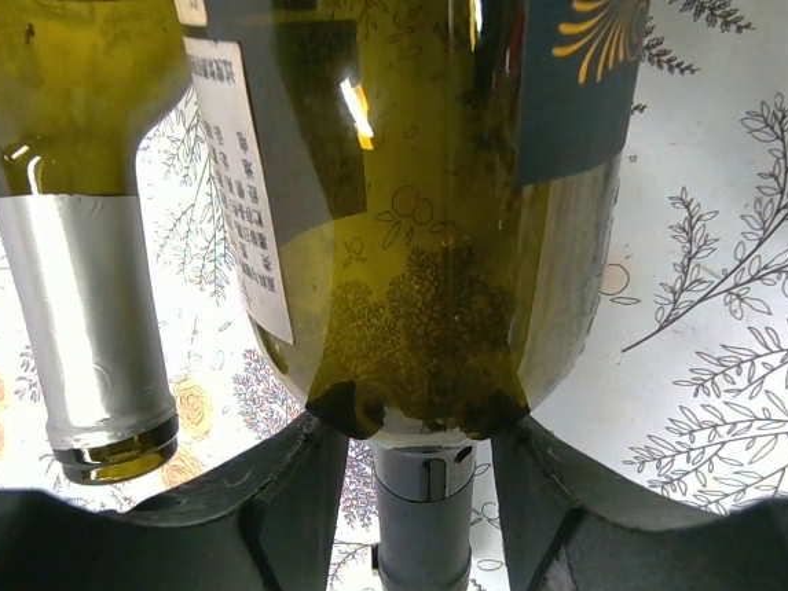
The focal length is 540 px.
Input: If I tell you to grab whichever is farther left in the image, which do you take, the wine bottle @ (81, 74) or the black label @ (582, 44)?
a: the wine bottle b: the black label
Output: a
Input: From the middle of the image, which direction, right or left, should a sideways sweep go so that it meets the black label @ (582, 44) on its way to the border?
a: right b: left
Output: a
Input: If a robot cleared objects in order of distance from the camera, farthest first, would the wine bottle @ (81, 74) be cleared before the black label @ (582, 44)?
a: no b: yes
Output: b
